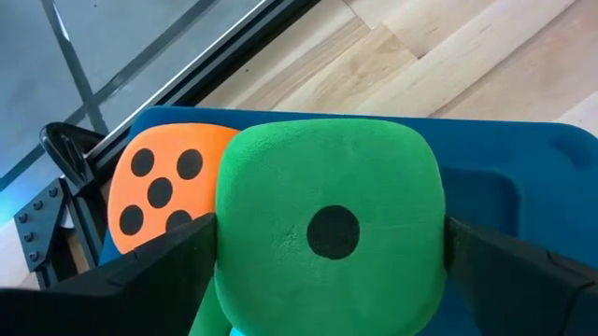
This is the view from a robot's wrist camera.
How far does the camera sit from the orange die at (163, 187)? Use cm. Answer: Approx. 16.2 centimeters.
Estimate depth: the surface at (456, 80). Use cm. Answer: Approx. 20.8 centimeters.
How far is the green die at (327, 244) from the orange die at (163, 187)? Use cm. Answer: Approx. 10.6 centimeters.
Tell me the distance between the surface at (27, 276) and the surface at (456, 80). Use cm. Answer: Approx. 40.1 centimeters.
